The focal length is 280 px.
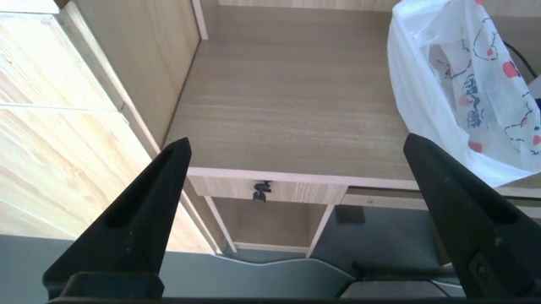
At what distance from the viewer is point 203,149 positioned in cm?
45.4

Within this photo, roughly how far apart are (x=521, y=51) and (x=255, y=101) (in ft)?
1.96

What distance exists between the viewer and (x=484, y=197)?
88 mm

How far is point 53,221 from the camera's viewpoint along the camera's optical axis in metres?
0.81

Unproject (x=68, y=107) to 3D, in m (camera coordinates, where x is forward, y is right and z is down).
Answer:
(0.352, -0.255, -0.064)

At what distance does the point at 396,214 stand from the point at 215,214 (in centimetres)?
77.9

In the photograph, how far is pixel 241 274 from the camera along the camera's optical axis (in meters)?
1.00

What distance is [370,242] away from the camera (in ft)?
3.48

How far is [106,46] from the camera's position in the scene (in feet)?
0.99

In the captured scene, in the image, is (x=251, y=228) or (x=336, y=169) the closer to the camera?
(x=336, y=169)

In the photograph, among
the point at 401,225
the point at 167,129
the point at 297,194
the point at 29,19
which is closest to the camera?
the point at 29,19

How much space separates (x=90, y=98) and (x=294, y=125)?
298 mm

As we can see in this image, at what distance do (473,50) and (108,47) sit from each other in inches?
22.01

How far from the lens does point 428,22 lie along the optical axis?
0.53m

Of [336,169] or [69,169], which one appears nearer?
[336,169]

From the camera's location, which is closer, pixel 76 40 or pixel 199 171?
pixel 76 40

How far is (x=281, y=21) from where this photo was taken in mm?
651

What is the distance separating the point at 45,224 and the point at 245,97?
32.11 inches

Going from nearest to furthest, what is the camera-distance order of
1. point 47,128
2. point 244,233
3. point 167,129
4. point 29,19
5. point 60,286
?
point 60,286 < point 29,19 < point 47,128 < point 167,129 < point 244,233

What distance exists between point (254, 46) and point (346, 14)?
25.2 centimetres

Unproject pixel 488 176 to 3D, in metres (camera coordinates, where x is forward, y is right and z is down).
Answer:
(0.370, 0.293, 0.024)

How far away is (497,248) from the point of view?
7.6 cm

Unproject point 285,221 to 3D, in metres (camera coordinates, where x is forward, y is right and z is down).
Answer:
(0.988, 0.057, 0.225)
